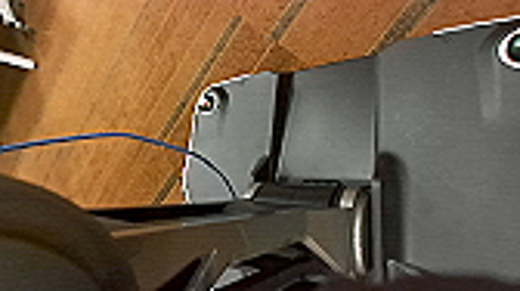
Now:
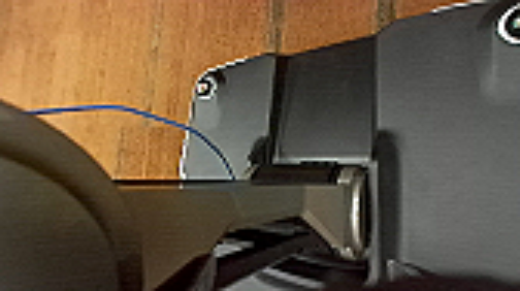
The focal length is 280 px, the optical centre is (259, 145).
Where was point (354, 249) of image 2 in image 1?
[357, 273]
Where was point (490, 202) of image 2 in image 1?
[495, 227]
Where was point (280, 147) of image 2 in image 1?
[283, 162]
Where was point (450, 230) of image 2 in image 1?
[454, 255]
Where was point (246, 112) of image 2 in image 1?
[248, 129]
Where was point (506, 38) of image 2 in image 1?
[508, 63]
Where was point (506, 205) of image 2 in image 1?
[511, 230]
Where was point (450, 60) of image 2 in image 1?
[452, 82]
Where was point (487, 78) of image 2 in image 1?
[490, 101]
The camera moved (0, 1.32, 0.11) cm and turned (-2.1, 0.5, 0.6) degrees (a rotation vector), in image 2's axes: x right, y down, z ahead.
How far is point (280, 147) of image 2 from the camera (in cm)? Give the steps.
Match in image 1: (283, 162)
Lens distortion: small
With the camera's turn undone = (283, 162) rotated by (2.1, -0.5, -0.6) degrees = (281, 151)
Disparity in y = 151 - 147 = 4 px, too small to triangulate
Depth by eye ≈ 54.5 cm
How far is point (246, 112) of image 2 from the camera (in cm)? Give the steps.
Match in image 1: (248, 129)
Lens distortion: small
With the camera's turn undone = (248, 129) rotated by (2.1, -0.5, -0.6) degrees = (245, 119)
Disparity in y = 119 - 112 = 7 px, too small to triangulate
Depth by eye ≈ 57.1 cm
